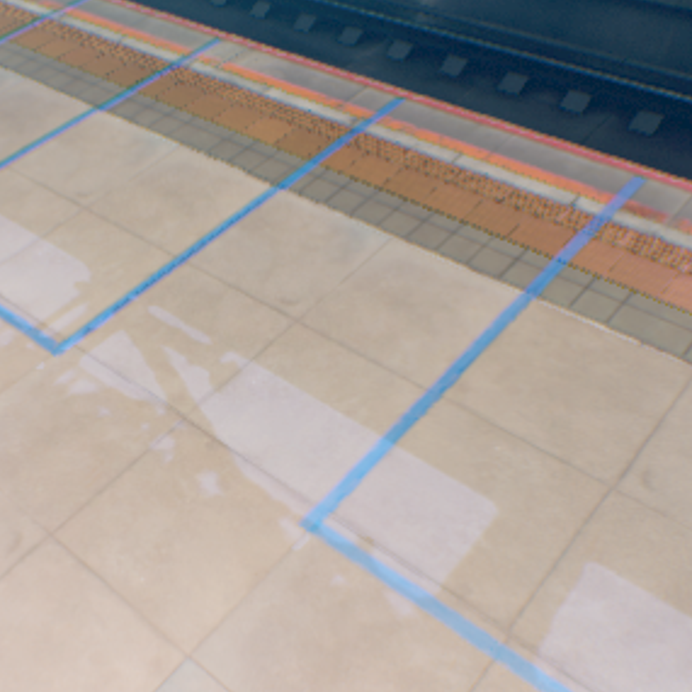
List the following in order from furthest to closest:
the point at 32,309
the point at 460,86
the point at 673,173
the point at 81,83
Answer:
the point at 460,86, the point at 673,173, the point at 81,83, the point at 32,309

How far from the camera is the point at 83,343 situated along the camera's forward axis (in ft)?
23.0

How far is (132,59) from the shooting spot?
36.1 feet

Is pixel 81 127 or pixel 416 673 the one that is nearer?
pixel 416 673

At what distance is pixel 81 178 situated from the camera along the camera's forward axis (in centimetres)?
893

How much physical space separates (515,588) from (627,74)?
997cm

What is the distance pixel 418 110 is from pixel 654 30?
4.84m

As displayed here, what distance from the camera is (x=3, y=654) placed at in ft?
15.9

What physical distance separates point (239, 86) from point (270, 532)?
6825 millimetres

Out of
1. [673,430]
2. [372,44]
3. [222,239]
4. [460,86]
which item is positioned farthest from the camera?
[372,44]

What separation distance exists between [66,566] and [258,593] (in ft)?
4.74

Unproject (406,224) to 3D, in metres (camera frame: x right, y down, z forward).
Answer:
(0.55, -1.21, 8.41)

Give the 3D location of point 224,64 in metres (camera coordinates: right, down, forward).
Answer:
(-1.73, -3.80, 10.95)

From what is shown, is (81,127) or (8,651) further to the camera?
(81,127)

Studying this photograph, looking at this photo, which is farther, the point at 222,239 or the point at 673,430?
the point at 222,239

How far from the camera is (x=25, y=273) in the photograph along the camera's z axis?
771cm

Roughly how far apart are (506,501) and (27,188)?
6.38 metres

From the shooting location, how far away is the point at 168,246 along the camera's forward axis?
8.06 meters

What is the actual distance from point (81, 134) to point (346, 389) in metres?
5.32

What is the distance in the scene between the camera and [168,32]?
11656mm

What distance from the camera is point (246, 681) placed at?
191 inches

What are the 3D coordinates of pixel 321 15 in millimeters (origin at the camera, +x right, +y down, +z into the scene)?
(-560, -5723, 14490)

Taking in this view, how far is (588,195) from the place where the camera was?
28.9 ft
